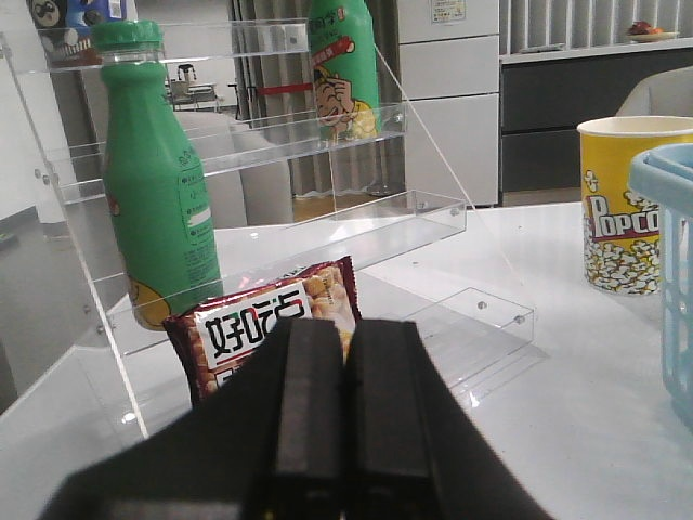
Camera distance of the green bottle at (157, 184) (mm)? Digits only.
345
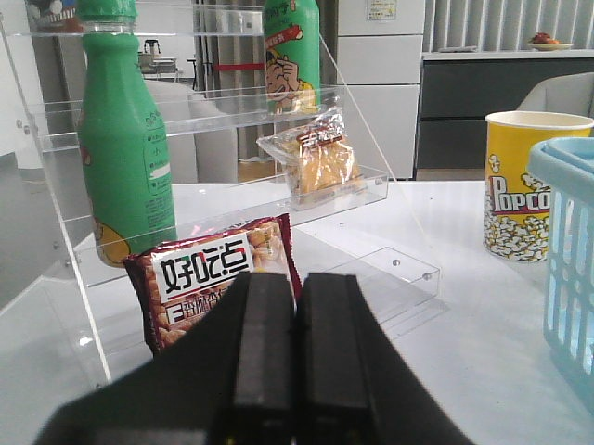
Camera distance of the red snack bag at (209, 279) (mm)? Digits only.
353
